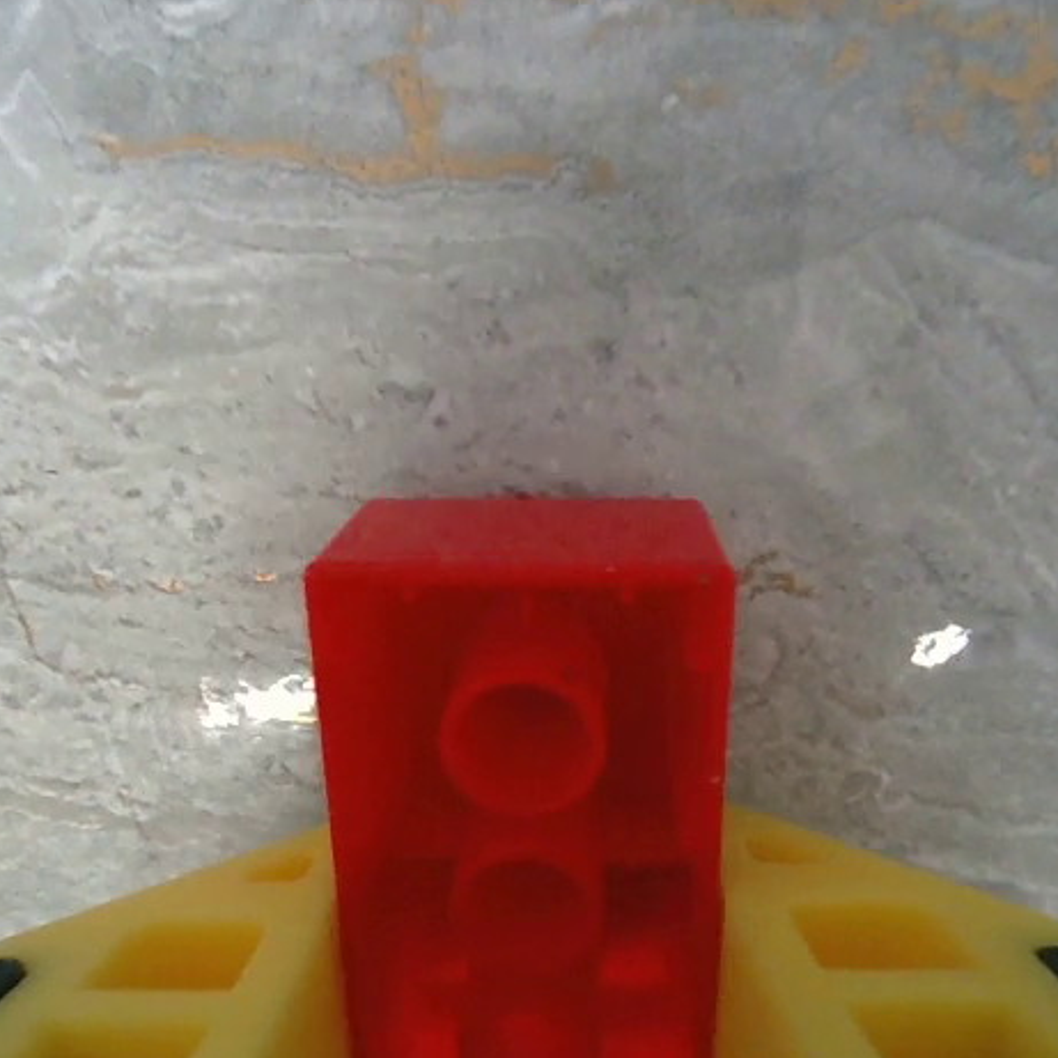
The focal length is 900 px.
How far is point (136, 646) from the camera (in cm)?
9.8
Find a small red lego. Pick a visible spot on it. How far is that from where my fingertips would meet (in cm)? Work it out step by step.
Where the fingertips would meet: at (527, 859), depth ~ 9.3 cm
Small red lego: at (526, 655), depth ~ 6.5 cm
Ahead = object depth - fingertip depth = 6.5 - 9.3 = -2.8 cm
Right of the fingertips ~ 0.0 cm
Down from the fingertips ~ -2.6 cm
Total distance = sqrt(ahead**2 + right**2 + down**2) = sqrt((-2.8)**2 + 0.0**2 + (-2.6)**2) = 3.8 cm
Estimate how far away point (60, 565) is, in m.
0.097
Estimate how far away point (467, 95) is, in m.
0.079
